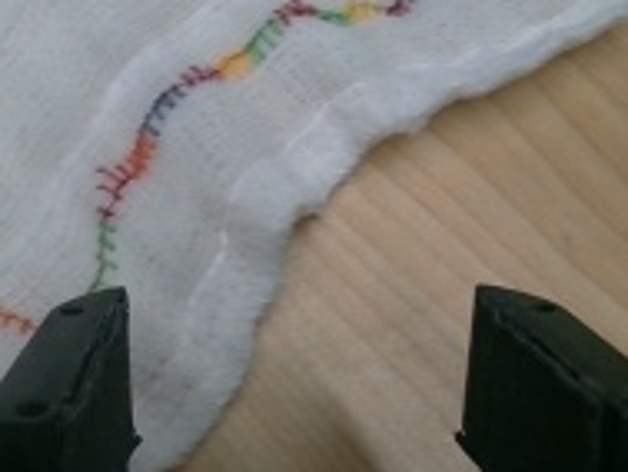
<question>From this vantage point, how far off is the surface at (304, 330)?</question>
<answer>about 5.1 inches</answer>
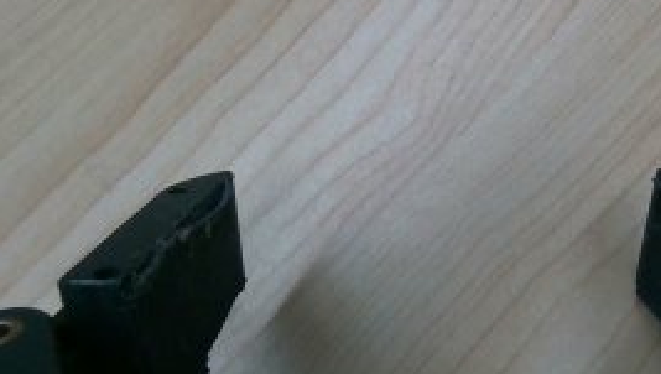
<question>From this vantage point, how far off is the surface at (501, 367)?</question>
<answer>about 3.7 inches</answer>
